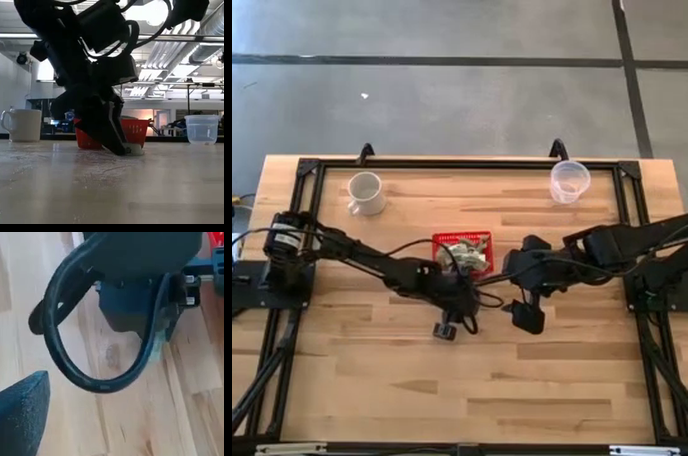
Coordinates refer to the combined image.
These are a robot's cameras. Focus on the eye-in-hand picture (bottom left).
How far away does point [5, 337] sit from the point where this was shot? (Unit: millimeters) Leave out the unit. 363
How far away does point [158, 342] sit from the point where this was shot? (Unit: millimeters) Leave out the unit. 327
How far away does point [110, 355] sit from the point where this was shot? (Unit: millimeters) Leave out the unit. 335
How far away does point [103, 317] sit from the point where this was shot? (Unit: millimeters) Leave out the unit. 347
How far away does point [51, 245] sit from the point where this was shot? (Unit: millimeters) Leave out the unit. 380
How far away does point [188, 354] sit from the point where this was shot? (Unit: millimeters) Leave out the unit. 321
